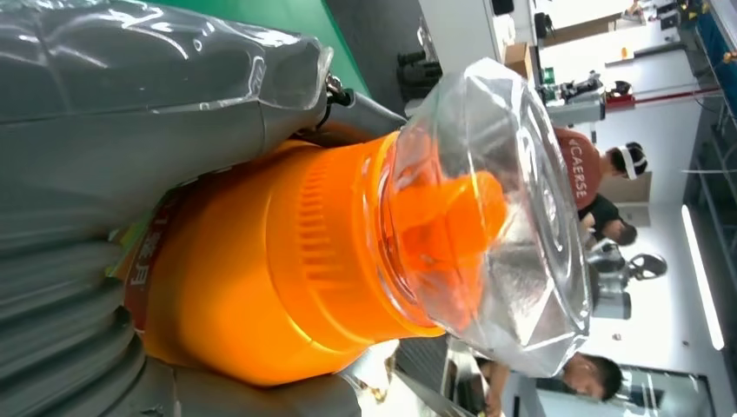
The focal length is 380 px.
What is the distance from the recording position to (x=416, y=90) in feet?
9.075

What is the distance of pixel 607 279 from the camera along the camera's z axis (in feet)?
8.990

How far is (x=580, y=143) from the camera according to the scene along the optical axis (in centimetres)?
201.7
